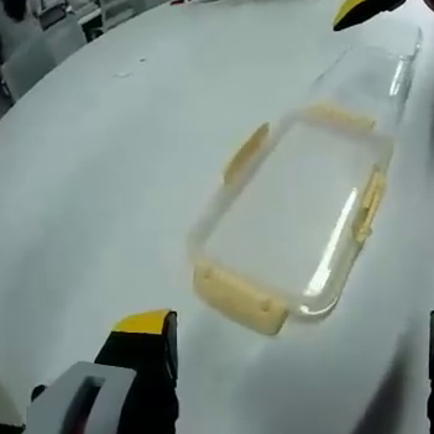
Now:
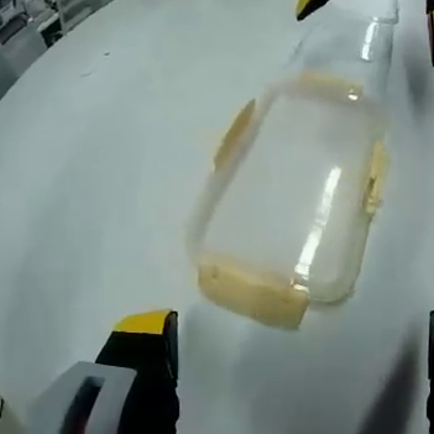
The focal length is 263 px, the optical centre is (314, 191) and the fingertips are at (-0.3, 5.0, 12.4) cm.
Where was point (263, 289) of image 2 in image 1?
[249, 297]
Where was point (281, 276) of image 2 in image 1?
[268, 286]
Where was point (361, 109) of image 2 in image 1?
[371, 142]
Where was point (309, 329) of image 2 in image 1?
[289, 338]
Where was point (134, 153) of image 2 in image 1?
[154, 158]
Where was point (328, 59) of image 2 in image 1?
[347, 93]
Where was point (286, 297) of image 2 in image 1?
[267, 306]
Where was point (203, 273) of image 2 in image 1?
[197, 275]
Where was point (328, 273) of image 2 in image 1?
[312, 289]
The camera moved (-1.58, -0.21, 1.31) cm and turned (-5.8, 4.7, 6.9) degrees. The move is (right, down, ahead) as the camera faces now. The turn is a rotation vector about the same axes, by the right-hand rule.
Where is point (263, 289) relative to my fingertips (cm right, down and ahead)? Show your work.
Same point in image 1: (249, 297)
Lens distortion: too large to triangulate
Estimated depth ≈ 13.4 cm
Right of the camera ≈ -2.8 cm
Down from the camera ≈ 5.4 cm
From the fingertips = (right, down, depth) - fingertips = (-2.8, 5.4, 13.4) - (-0.3, 5.0, 12.4) = (-2.5, 0.4, 1.0) cm
Is that point where the fingertips would close? maybe
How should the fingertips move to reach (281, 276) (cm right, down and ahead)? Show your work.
Same point in image 1: (268, 286)
Lens distortion: small
Corrected for the turn = (268, 286) rotated by (5.8, -4.7, -6.9) degrees = (257, 264)
Shift in x = 257 - 281 = -24 px
Pixels from centre = 257 - 314 = -57 px
Depth = (focal length × move right - pixels from centre × move ahead) / shift = (263 × (-1.58) - (-57) × 1.31) / (-24) = (-415.54 - (-74.67)) / (-24) = -340.87 / (-24) = 14.2 cm
Right of the camera ≈ -1.9 cm
Down from the camera ≈ 4.8 cm
From the fingertips = (right, down, depth) - fingertips = (-1.9, 4.8, 14.2) - (-0.3, 5.0, 12.4) = (-1.6, -0.2, 1.8) cm
Is that point where the fingertips would close? no
